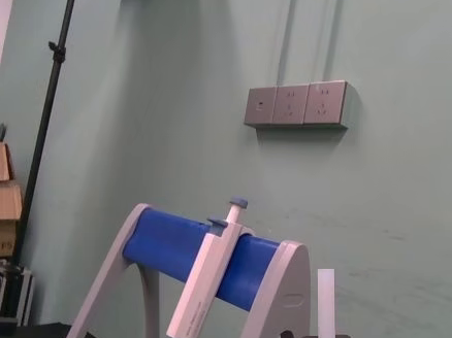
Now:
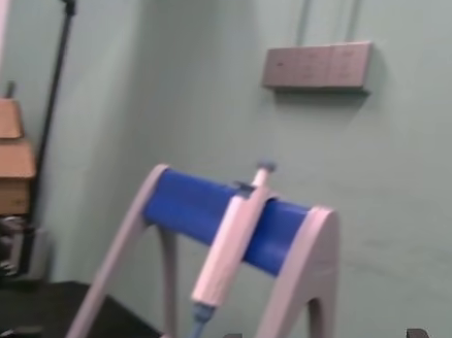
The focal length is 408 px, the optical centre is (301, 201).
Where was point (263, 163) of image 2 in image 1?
[235, 200]
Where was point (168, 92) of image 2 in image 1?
[155, 132]
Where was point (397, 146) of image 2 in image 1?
[375, 179]
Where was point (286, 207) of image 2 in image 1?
[258, 242]
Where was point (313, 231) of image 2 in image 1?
[282, 265]
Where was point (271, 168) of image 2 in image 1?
[244, 205]
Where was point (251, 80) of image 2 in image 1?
[234, 119]
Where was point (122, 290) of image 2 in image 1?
[104, 330]
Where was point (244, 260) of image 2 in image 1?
[217, 295]
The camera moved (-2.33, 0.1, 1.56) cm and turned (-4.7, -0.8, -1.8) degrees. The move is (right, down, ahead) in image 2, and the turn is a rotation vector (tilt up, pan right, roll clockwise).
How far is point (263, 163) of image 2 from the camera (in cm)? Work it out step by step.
Same point in image 1: (235, 200)
Lens distortion: small
Without the rotation = (235, 200) rotated by (4.7, 0.8, 1.8) degrees = (241, 165)
Parallax in x = 241 - 263 = -22 px
Pixels from centre = 241 - 301 = -60 px
Depth = (focal length · move right - pixels from centre · move ahead) / parallax = (408 · (-2.33) - (-60) · 1.56) / (-22) = (-950.64 - (-93.6)) / (-22) = -857.04 / (-22) = 39.0 cm
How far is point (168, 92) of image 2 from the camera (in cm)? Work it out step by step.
Same point in image 1: (155, 132)
Lens distortion: small
Without the rotation = (155, 132) rotated by (4.7, 0.8, 1.8) degrees = (162, 93)
Parallax in x = 162 - 168 = -6 px, too small to triangulate
Estimated depth ≈ 120.4 cm
